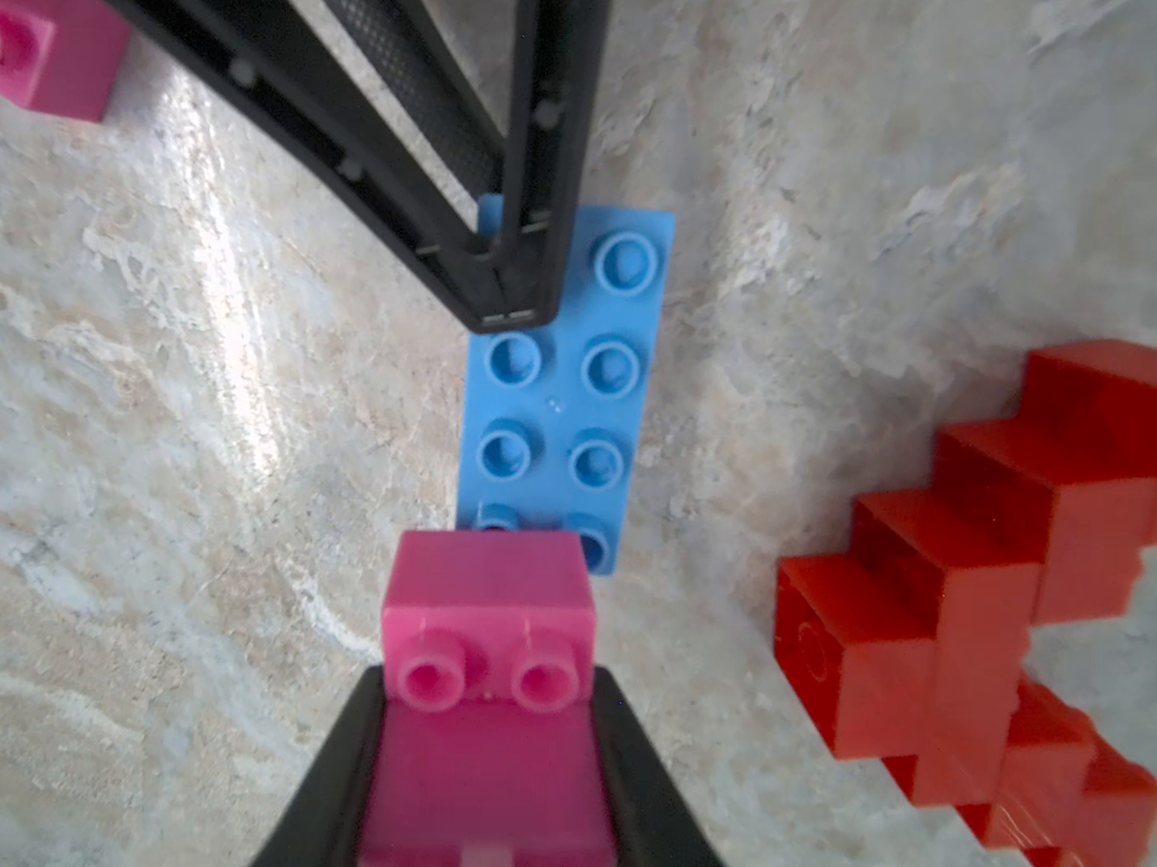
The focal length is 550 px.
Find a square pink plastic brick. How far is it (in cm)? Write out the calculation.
Location: (487, 609)
Edge pixels: (382, 621), (595, 621)
Apparent size = 595 - 382 = 213 px
True size ≈ 3.1 cm
Depth = focal length * true size / apparent size = 550 * 3.1 / 213 = 8.0 cm
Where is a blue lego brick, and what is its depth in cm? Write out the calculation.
Location: (557, 382)
Edge pixels: (468, 364), (645, 396)
Apparent size = sqrt((645 - 468)^2 + (396 - 364)^2) = 180 px
True size ≈ 3.1 cm
Depth = focal length * true size / apparent size = 550 * 3.1 / 180 = 9.5 cm
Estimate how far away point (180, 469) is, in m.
0.14
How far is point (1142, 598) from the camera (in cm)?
15.2
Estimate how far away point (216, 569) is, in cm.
15.3
